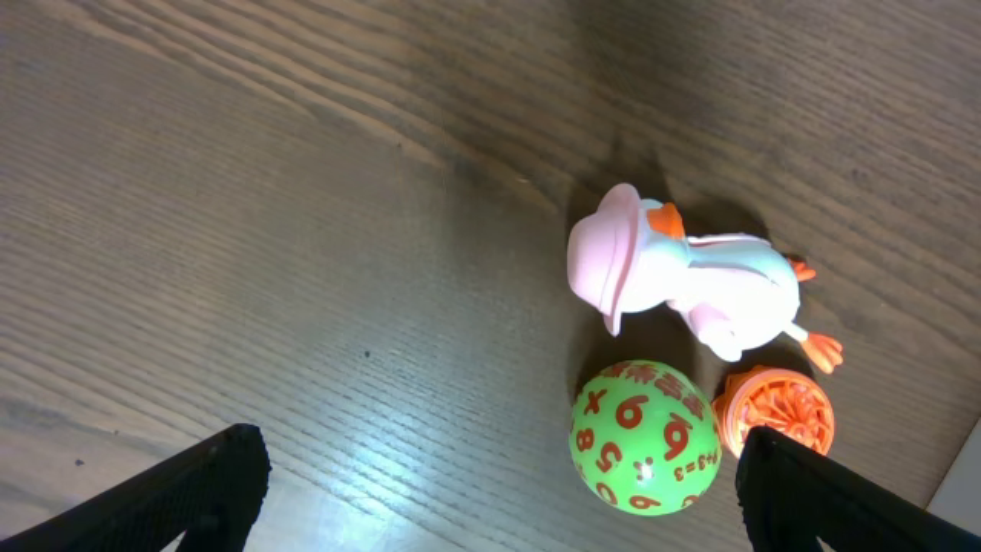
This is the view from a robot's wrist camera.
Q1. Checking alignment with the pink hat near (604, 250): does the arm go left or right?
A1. Right, judging by the image.

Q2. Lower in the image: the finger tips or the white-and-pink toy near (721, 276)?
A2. In the image, the finger tips appear lower than the white-and-pink toy near (721, 276).

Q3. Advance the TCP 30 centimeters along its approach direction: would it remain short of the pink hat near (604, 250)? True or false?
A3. false

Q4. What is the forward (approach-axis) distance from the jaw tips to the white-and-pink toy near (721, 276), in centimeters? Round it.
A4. Looks like 12 centimeters.

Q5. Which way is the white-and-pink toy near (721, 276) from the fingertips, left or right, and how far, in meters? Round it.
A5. I'd say 0.10 meters right.

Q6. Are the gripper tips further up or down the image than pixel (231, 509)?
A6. The gripper tips are further up in the image.

